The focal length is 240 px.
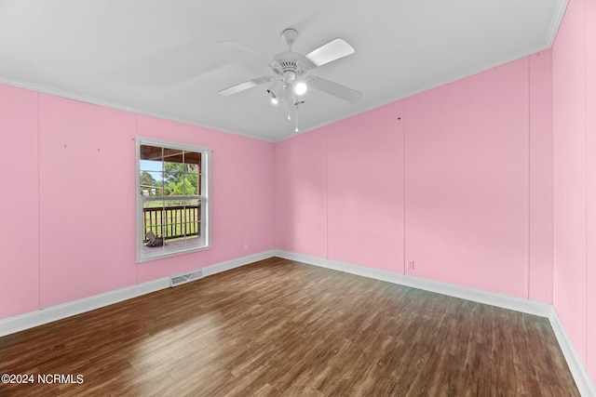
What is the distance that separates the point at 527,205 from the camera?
282 cm

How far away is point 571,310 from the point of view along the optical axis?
80.7 inches

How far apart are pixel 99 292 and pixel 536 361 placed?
15.2 feet

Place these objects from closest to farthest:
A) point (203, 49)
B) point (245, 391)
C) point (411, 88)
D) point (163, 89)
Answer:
point (245, 391) < point (203, 49) < point (163, 89) < point (411, 88)

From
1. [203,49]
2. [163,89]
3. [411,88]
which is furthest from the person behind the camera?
[411,88]

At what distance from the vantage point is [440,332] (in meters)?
2.45

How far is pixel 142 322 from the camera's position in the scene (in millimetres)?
2639

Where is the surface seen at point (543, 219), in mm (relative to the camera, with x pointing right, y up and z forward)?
(2826, -247, 2738)

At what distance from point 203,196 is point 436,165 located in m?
3.74

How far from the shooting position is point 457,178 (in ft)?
10.7

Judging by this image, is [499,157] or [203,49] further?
[499,157]

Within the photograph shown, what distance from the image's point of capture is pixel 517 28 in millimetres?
2363

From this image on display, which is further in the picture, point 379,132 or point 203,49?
point 379,132

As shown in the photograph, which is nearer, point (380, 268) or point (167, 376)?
point (167, 376)

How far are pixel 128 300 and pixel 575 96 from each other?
17.0ft

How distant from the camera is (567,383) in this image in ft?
5.79

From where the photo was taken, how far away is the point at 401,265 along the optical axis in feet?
12.2

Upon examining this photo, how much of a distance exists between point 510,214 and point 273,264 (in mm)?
3804

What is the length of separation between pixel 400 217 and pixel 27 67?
471cm

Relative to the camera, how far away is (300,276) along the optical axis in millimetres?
4098

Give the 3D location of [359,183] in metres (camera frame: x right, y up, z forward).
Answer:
(1.09, 0.26, 4.17)

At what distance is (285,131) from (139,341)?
13.0 feet

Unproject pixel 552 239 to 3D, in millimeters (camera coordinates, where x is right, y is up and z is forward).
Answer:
(2866, -461, 2676)
